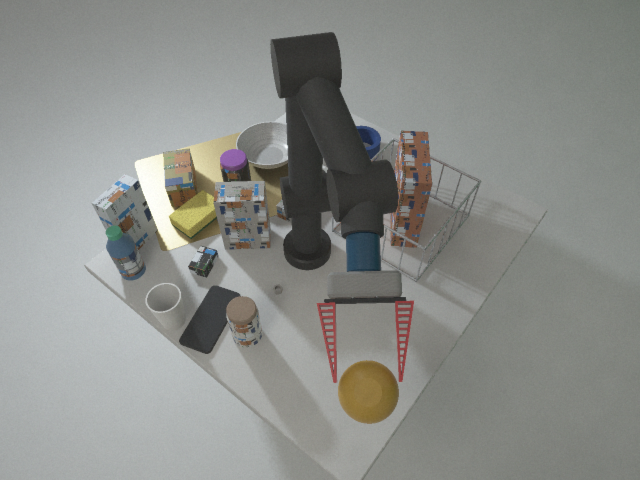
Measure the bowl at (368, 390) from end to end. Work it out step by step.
Physical span: about 8.3 cm
Opposite edges: (368, 360), (368, 423)
Span in the image = 423 - 360 = 63 px
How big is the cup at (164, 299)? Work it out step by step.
Physical span: about 9.6 cm
Opposite edges: (154, 286), (183, 323)
Span in the image = sqrt((183 - 154)^2 + (323 - 286)^2) = 47 px
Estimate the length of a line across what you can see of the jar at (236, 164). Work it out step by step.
Physical span: about 6.6 cm
Opposite edges: (220, 166), (248, 164)
Span in the image = sqrt((248 - 220)^2 + (166 - 164)^2) = 28 px
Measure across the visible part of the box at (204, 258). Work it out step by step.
Physical span: about 6.7 cm
Opposite edges: (196, 274), (210, 248)
Span in the image = sqrt((210 - 196)^2 + (274 - 248)^2) = 30 px
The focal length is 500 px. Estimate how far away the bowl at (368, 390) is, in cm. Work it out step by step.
Distance = focal length * physical span / span in the image = 500 * 8.3 / 63 = 65.9 cm
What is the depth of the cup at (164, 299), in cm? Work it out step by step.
Distance = focal length * physical span / span in the image = 500 * 9.6 / 47 = 102.1 cm
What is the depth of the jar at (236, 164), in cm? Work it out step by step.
Distance = focal length * physical span / span in the image = 500 * 6.6 / 28 = 117.9 cm
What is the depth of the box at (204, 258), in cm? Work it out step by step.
Distance = focal length * physical span / span in the image = 500 * 6.7 / 30 = 111.7 cm
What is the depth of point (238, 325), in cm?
94.6
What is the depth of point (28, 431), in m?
1.589
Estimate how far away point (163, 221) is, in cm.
122.0
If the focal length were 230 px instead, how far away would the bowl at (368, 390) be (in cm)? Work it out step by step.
Distance = focal length * physical span / span in the image = 230 * 8.3 / 63 = 30.3 cm
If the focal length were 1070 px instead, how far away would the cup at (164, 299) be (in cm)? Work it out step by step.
Distance = focal length * physical span / span in the image = 1070 * 9.6 / 47 = 218.6 cm
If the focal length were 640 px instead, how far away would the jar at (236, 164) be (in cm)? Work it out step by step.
Distance = focal length * physical span / span in the image = 640 * 6.6 / 28 = 150.9 cm
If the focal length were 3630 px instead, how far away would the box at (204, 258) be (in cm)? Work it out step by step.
Distance = focal length * physical span / span in the image = 3630 * 6.7 / 30 = 810.7 cm
